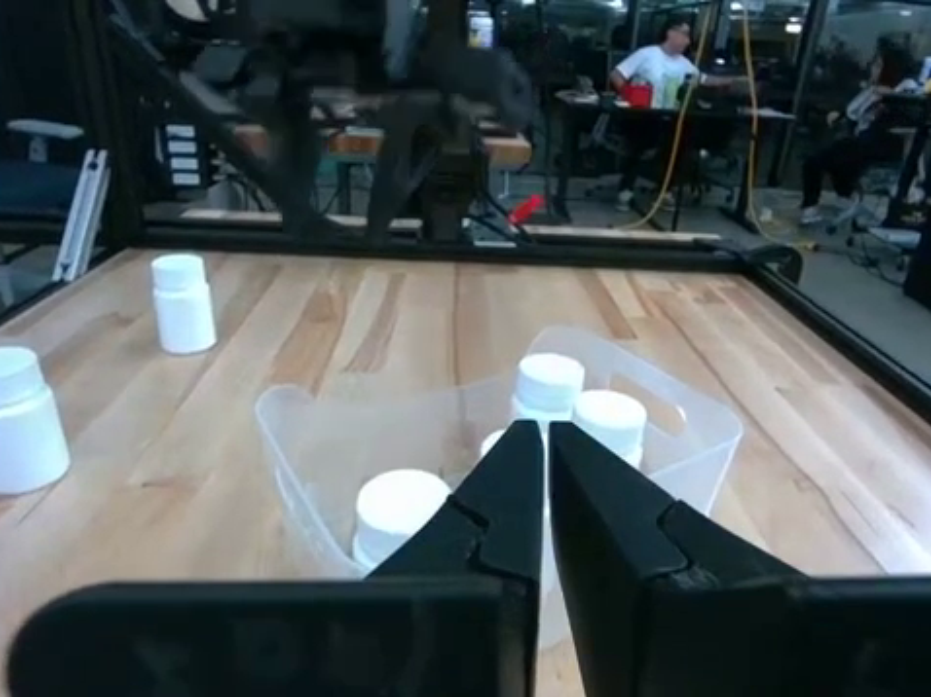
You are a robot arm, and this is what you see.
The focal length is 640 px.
[request] Whats the length of the bottle seen at x=182, y=291
A: 12.8 in
B: 6.2 in
C: 3.0 in
D: 1.5 in
[reply] C
